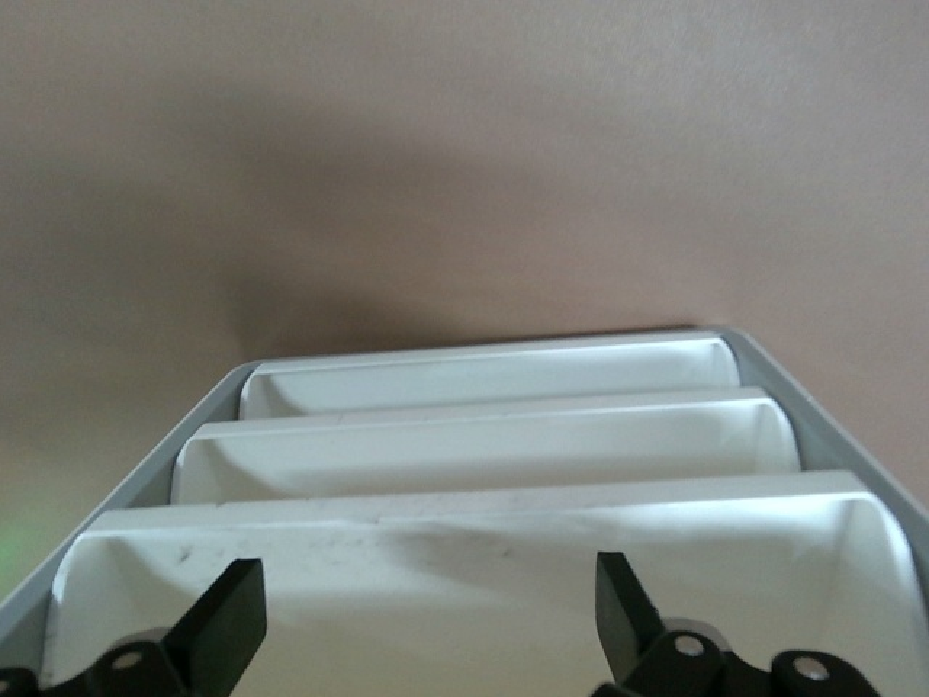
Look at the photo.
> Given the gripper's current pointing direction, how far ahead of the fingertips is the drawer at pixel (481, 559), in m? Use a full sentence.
The fingertips would draw level with the drawer at pixel (481, 559) after a forward move of 0.011m.
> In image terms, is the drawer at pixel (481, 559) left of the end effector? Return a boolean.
false
